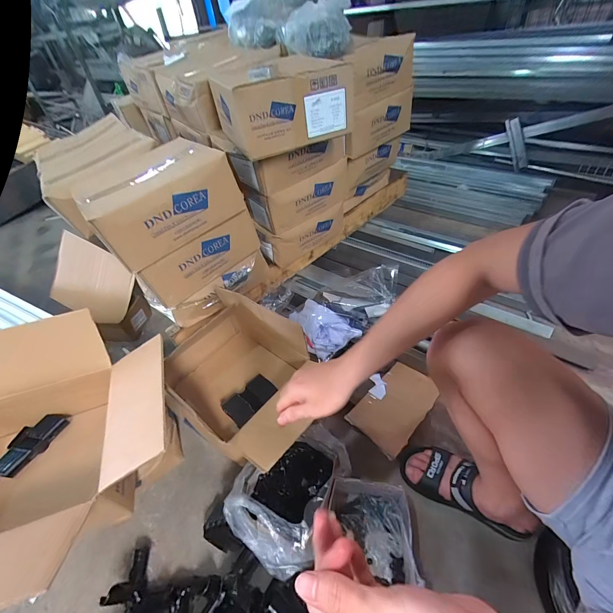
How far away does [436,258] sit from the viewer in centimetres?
110.9

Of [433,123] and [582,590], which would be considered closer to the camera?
[582,590]

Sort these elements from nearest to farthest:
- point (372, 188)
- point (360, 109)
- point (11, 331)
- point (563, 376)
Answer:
point (563, 376)
point (11, 331)
point (360, 109)
point (372, 188)

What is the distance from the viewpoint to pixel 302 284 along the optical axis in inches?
41.93

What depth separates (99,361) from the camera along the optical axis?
682 millimetres

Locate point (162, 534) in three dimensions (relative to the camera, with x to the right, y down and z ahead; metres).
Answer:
(-0.312, 0.494, 0.653)

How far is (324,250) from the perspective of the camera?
113.9cm

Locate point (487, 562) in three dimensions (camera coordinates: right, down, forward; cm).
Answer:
(34.3, 48.5, 57.0)

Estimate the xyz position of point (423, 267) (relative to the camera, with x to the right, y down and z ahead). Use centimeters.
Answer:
(42.7, -14.3, 109.6)

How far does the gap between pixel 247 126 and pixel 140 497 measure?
874mm

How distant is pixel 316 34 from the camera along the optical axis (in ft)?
2.647

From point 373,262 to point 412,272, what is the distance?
5.67 inches

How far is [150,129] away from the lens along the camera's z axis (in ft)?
3.841

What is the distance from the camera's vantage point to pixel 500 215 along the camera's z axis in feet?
4.565

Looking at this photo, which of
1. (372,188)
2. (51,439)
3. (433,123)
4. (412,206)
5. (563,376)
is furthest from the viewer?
(433,123)

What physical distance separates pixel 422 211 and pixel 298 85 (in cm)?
105.2

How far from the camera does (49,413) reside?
690 mm

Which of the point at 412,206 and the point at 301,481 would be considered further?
the point at 412,206

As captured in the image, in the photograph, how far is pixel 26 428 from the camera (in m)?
0.689

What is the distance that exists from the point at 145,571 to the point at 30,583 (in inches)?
12.17

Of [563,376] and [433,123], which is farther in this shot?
[433,123]

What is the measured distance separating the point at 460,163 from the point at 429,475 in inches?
67.44

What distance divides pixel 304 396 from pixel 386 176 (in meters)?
1.115
